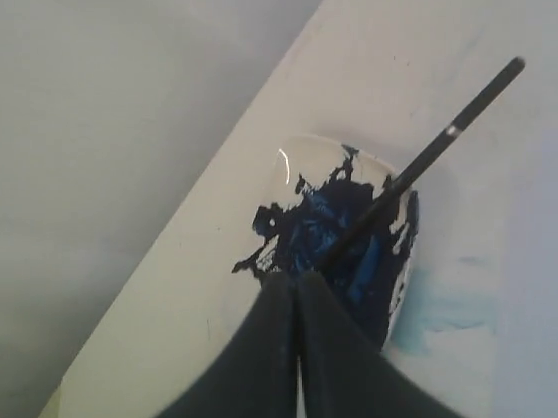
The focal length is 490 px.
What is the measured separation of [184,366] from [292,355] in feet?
1.929

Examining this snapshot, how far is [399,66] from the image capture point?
44.1 cm

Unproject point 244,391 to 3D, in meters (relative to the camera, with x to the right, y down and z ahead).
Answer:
(-0.005, 0.026, 0.073)

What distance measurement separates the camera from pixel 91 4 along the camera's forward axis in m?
0.614

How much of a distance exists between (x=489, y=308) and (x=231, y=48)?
0.525 metres

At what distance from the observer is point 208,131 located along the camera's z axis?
0.805 metres

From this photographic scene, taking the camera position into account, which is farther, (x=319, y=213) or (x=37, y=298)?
(x=37, y=298)

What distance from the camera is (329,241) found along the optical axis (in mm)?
454

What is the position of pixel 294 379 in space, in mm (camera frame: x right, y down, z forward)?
(3, 36, 106)

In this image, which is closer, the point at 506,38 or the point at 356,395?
the point at 356,395

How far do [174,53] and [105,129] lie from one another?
0.566ft

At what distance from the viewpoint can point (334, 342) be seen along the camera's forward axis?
0.282 feet

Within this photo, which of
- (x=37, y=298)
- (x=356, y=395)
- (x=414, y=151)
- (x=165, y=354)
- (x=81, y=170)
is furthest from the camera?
(x=37, y=298)

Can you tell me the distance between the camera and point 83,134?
0.763m

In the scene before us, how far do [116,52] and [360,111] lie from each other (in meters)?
0.380

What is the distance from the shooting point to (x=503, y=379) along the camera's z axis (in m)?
0.292

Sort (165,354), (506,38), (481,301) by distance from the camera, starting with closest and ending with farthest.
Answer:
1. (481,301)
2. (506,38)
3. (165,354)

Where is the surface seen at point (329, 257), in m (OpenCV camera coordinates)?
(0.045, 0.043, 0.443)

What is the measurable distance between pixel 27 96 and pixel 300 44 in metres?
0.391

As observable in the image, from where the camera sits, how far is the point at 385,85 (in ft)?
1.476

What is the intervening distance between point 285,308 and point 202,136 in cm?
73.4

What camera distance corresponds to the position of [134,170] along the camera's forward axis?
2.759 feet

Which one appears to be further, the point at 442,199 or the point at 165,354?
the point at 165,354
